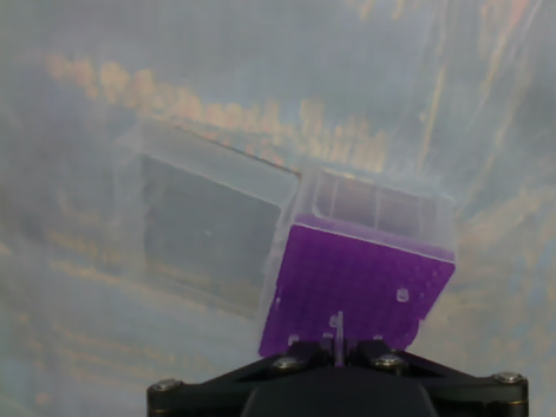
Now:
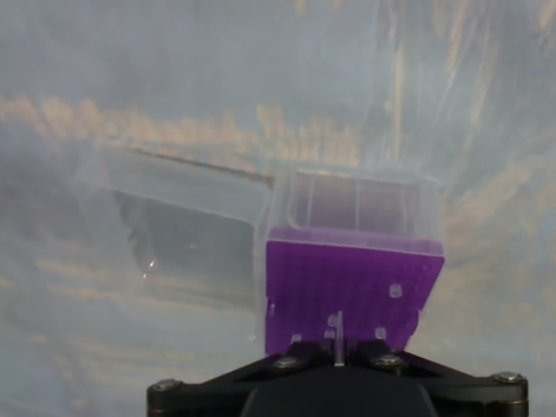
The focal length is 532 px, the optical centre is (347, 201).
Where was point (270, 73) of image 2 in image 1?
[321, 70]
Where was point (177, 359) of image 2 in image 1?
[157, 358]
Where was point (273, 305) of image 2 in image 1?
[278, 299]
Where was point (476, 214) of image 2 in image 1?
[482, 238]
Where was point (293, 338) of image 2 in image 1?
[290, 339]
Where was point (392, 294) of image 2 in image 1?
[399, 298]
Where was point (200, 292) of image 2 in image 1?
[199, 285]
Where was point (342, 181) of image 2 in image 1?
[364, 186]
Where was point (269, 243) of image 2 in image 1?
[293, 228]
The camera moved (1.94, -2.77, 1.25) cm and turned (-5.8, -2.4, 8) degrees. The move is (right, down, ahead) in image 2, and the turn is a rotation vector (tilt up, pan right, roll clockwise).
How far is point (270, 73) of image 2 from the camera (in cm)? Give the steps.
In image 1: (321, 70)
Lens distortion: small
Corrected for the turn = (321, 70) rotated by (5.8, 2.4, -8) degrees = (320, 15)
Shift in y = 15 - 73 = -58 px
Pixels from centre = 15 - 201 = -186 px
Depth = (focal length * move down - pixels from centre * move ahead) / shift = (532 * (-2.77) - (-186) * 1.25) / (-58) = (-1473.64 - (-232.5)) / (-58) = -1241.14 / (-58) = 21.4 cm
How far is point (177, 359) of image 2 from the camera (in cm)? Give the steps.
In image 1: (157, 358)
Lens distortion: small
Corrected for the turn = (157, 358) rotated by (5.8, 2.4, -8) degrees = (205, 322)
Shift in y = 322 - 359 = -37 px
Pixels from centre = 322 - 201 = 121 px
Depth = (focal length * move down - pixels from centre * move ahead) / shift = (532 * (-2.77) - 121 * 1.25) / (-37) = (-1473.64 - 151.25) / (-37) = -1624.89 / (-37) = 43.9 cm
